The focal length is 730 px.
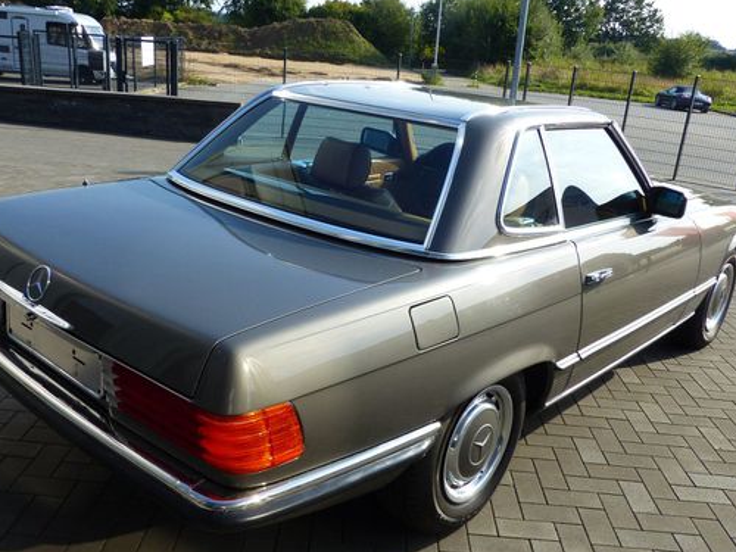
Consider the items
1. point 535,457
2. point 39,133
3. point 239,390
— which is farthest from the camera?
point 39,133

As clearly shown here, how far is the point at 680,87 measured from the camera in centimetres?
3569

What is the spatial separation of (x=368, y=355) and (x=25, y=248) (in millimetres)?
1320

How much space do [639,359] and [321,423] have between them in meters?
3.61

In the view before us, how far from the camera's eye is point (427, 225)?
2.74 metres

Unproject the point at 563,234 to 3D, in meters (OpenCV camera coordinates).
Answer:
(0.84, -0.18, 3.15)

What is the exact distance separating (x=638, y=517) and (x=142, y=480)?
87.6 inches

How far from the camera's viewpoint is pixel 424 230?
2.73 m

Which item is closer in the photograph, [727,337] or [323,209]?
[323,209]

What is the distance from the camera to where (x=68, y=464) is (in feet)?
10.5

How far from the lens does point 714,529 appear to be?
3199 millimetres

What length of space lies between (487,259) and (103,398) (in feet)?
4.74

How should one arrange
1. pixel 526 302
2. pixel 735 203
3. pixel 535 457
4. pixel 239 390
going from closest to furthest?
pixel 239 390, pixel 526 302, pixel 535 457, pixel 735 203

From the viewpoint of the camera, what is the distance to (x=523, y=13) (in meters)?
21.8

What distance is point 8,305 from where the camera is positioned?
2.64m

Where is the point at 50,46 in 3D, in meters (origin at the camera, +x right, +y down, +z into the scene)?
(-10.00, -7.23, 23.01)

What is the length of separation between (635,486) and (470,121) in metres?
1.93

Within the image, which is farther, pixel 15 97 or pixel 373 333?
pixel 15 97

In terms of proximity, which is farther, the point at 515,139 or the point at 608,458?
the point at 608,458

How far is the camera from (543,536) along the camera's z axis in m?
3.03

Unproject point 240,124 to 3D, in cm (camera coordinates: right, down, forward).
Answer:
(-63, -75, 361)

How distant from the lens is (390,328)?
2274 millimetres

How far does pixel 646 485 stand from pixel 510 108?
1.92 meters
